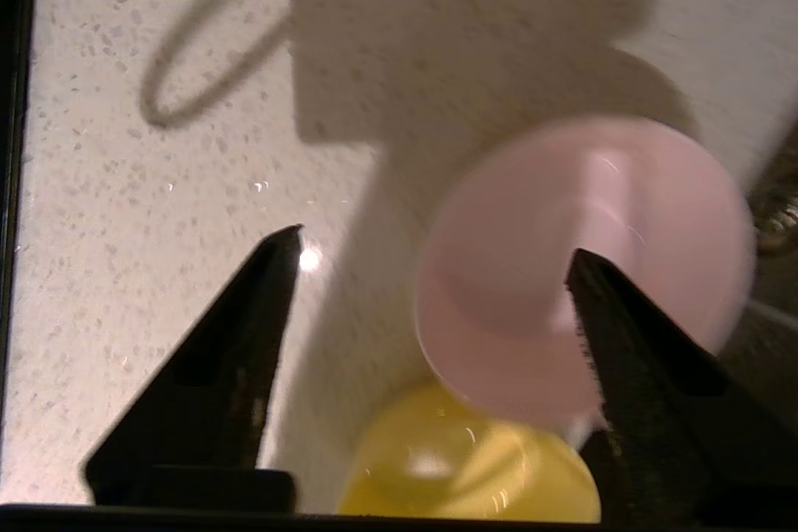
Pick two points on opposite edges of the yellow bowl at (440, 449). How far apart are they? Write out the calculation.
Physical size ≈ 11.6 cm
Edges: (358, 446), (577, 454)
Apparent size = √((577 − 358)² + (454 − 446)²) = 219 px
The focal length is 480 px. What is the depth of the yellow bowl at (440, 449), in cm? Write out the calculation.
Distance from the camera = focal length × physical size / apparent size = 480 × 11.6 / 219 = 25.4 cm
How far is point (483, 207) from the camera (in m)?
0.209
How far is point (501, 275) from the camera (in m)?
0.222
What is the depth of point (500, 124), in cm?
19.7
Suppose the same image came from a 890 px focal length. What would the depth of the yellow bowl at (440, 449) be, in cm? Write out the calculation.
Distance from the camera = focal length × physical size / apparent size = 890 × 11.6 / 219 = 47.1 cm
